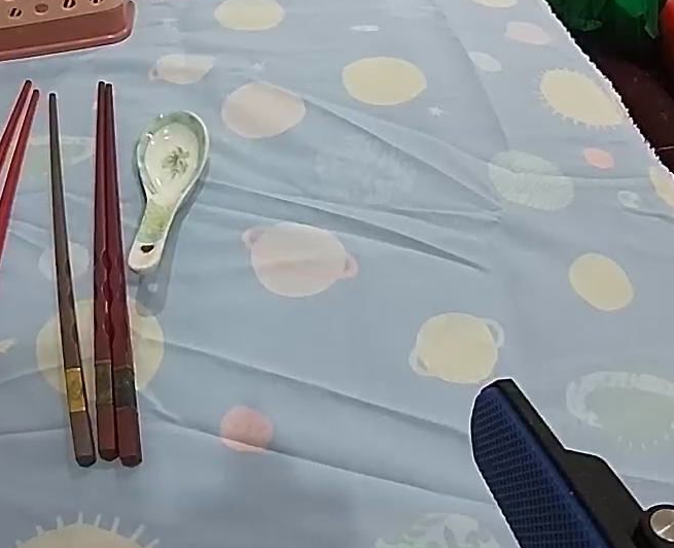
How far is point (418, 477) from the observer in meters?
0.23

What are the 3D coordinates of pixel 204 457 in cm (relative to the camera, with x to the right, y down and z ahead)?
(-4.6, 6.7, 22.2)

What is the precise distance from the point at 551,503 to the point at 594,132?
0.33m

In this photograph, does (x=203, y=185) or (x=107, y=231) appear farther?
(x=203, y=185)

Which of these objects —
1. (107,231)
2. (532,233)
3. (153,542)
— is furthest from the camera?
(532,233)

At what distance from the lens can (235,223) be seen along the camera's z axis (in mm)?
294

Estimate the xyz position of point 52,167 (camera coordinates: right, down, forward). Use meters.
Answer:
(-0.147, -0.055, 0.305)

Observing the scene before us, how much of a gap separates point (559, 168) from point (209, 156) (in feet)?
0.64

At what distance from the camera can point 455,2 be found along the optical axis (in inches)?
18.30

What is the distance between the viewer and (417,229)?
0.30m

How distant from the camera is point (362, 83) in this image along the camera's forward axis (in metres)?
0.38

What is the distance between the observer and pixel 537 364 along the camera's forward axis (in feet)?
0.86

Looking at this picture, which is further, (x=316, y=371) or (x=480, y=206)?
(x=480, y=206)

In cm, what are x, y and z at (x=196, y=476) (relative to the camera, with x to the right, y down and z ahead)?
(-4.8, 7.3, 21.7)

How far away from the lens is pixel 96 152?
0.32 metres

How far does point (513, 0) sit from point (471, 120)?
0.645ft

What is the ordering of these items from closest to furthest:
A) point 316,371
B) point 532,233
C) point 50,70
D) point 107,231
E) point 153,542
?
point 153,542 < point 316,371 < point 107,231 < point 532,233 < point 50,70

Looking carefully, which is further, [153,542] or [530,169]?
[530,169]

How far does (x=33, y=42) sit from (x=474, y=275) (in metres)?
0.32

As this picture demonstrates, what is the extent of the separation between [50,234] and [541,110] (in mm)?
294

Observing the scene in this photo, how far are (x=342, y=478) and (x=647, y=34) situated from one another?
978mm

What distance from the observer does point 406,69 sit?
392 millimetres

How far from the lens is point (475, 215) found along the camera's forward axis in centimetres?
31.1
